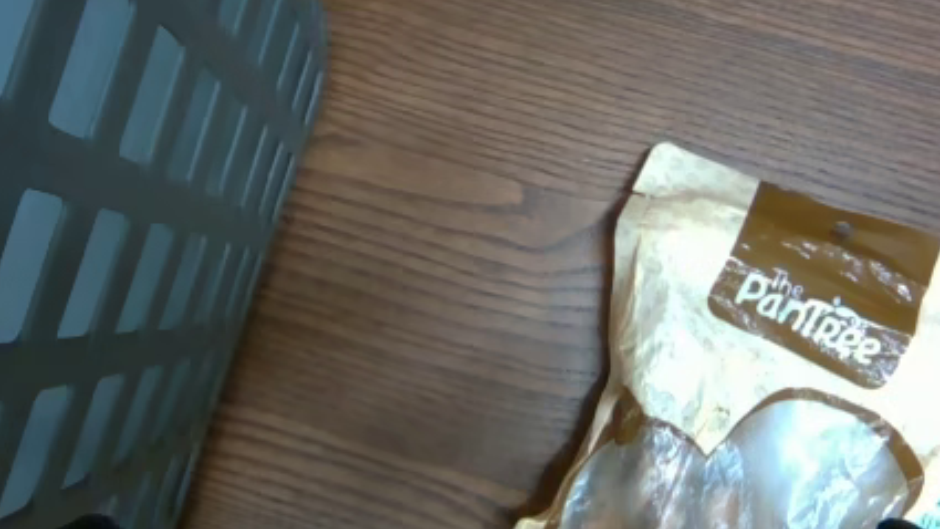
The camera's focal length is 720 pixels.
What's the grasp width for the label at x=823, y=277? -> 0.070 metres
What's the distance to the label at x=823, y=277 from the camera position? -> 0.262 metres
